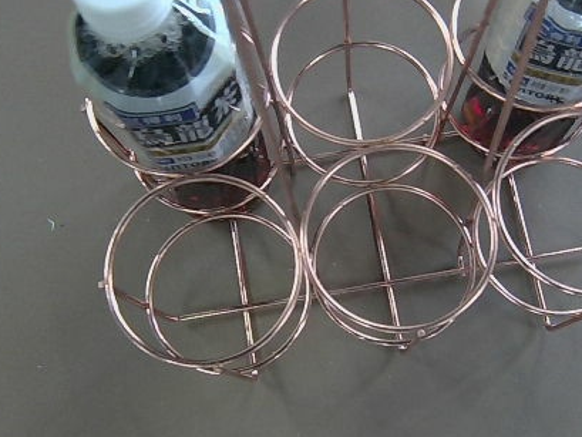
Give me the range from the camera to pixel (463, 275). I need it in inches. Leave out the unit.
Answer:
15.5
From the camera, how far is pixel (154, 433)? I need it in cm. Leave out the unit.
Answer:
38.6
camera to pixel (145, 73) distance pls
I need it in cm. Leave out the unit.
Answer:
24.3
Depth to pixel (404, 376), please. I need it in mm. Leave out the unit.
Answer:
380
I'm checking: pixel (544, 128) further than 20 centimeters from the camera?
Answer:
Yes.
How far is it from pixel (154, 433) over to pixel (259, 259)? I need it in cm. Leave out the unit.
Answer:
11.9
